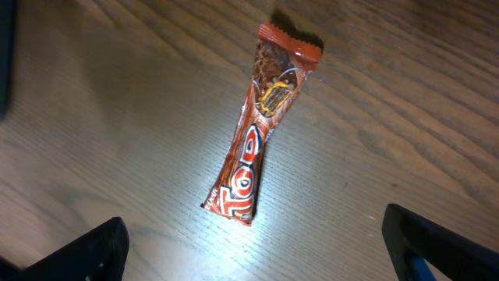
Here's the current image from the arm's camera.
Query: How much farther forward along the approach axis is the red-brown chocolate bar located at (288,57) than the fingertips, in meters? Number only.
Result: 0.127
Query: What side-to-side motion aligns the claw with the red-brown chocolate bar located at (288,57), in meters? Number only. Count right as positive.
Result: 0.031
